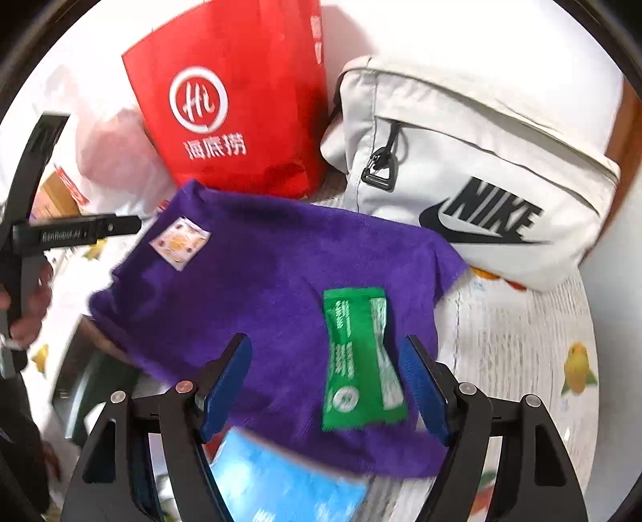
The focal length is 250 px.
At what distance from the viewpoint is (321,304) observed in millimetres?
216

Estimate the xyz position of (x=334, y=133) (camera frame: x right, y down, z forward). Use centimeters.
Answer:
(0.9, -15.2, 23.8)

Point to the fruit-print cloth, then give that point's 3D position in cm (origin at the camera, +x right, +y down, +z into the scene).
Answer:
[522, 341], at (19.5, 6.8, 18.2)

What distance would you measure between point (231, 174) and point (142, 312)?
0.200 m

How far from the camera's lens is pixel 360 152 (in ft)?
0.713

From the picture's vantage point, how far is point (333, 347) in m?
0.183

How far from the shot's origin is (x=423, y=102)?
6.17 inches

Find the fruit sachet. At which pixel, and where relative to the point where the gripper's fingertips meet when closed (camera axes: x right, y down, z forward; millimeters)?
(181, 241), offset (-182, -76, 140)

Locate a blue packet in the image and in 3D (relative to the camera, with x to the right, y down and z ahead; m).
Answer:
(281, 482), at (-0.024, 0.111, 0.095)

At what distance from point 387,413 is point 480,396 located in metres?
0.088

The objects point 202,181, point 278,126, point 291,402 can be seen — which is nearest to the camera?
point 291,402

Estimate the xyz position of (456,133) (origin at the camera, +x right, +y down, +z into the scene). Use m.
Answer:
(0.106, -0.113, 0.158)

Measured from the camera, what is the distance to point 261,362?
189 millimetres

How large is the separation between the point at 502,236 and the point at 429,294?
3.74 inches

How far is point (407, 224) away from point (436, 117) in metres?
0.105

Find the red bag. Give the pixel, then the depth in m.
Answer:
[241, 105], 0.200 m

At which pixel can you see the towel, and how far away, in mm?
[273, 281], 235 mm

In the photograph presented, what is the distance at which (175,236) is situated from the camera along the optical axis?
0.273 metres

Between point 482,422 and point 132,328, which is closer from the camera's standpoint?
point 482,422

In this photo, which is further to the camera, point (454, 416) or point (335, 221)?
point (335, 221)

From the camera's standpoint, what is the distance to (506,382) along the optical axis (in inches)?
6.39

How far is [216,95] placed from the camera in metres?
0.190

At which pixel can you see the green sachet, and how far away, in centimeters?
(361, 357), 17.1 centimeters
